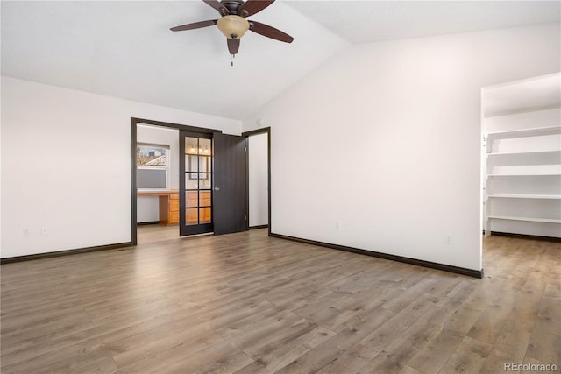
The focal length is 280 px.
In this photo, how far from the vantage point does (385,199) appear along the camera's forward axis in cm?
396

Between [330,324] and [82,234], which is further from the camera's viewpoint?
[82,234]

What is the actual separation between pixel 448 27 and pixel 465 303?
9.65 feet

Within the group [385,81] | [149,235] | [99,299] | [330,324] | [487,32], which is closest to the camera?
[330,324]

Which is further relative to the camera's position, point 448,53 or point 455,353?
point 448,53

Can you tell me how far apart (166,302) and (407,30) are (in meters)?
4.03

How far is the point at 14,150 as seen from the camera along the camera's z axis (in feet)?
12.4

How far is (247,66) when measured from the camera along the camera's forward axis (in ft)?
14.4

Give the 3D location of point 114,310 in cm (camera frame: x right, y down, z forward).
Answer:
(-140, 104, 235)

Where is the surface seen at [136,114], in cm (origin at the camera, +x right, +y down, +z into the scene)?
(-247, -124, 478)

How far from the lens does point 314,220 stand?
489 cm

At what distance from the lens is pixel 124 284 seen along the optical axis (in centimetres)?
296

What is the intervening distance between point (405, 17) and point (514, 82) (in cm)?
135

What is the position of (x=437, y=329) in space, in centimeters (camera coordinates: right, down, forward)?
(115, 104, 204)

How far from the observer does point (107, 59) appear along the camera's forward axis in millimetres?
3676

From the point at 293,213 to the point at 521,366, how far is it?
3.84 m

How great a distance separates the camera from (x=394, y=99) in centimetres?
383

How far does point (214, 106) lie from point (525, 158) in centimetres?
620

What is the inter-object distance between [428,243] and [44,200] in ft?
17.4

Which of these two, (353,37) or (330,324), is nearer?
(330,324)

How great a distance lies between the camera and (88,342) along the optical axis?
187 centimetres

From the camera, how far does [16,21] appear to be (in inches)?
114

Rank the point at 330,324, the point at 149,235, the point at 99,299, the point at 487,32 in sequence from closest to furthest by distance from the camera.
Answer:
the point at 330,324 < the point at 99,299 < the point at 487,32 < the point at 149,235
